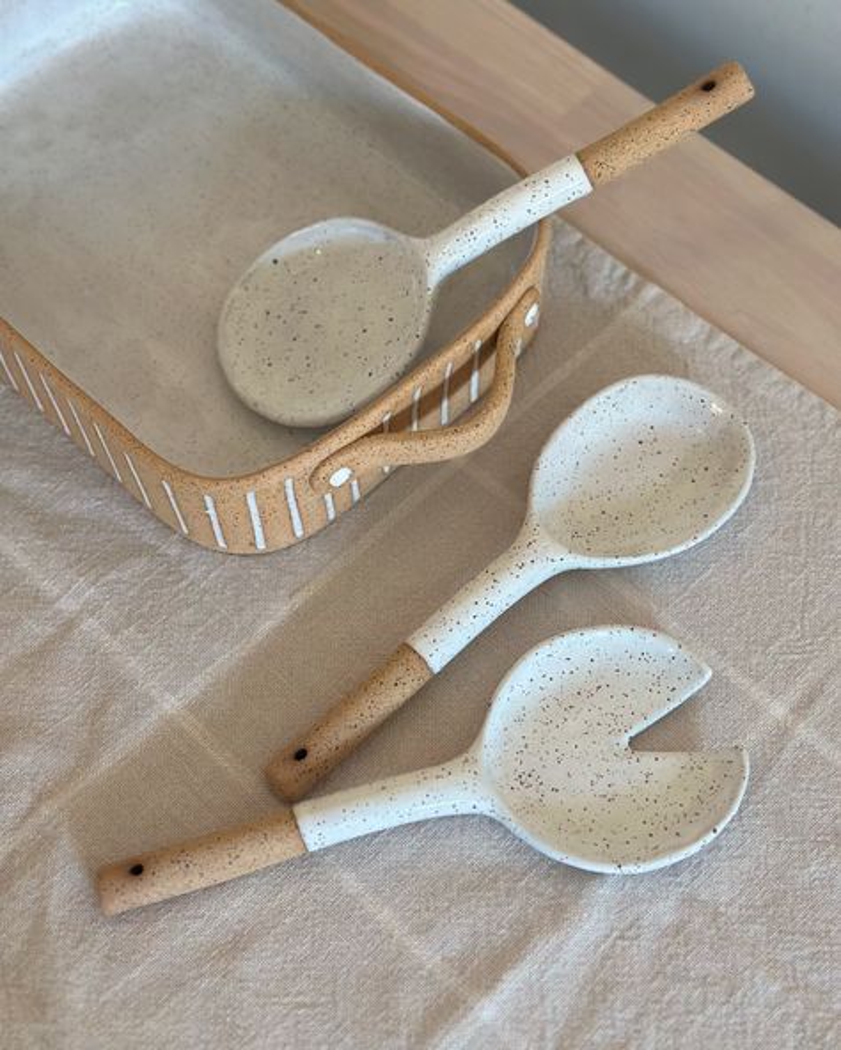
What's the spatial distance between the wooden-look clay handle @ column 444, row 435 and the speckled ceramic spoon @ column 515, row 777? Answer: 12.9 centimetres
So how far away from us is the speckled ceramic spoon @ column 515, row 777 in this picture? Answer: 79.1 centimetres
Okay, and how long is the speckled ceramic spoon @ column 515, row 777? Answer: 23.7 centimetres
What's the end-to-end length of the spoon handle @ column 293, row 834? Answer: 14.2 centimetres
